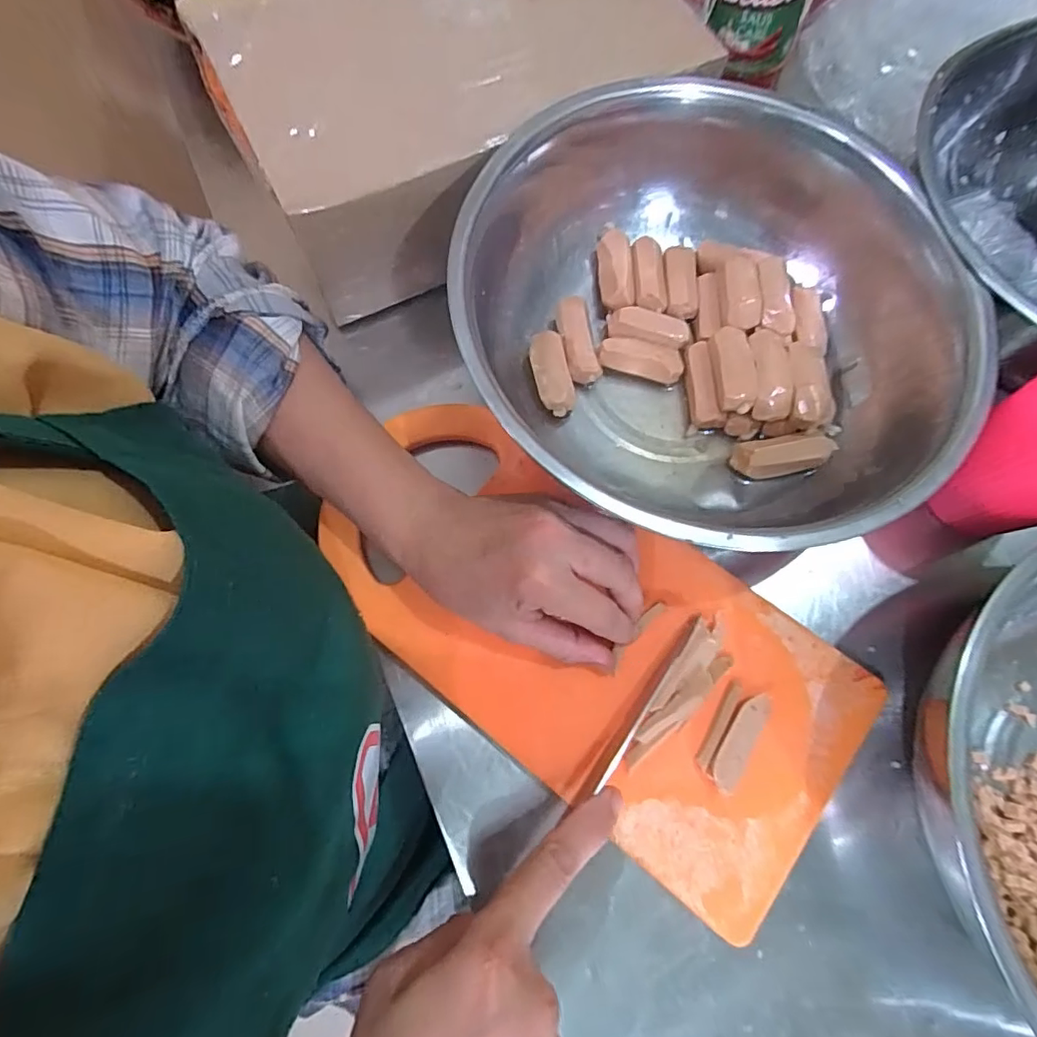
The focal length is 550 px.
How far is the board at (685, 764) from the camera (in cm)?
28.7
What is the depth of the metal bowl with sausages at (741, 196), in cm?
30.0
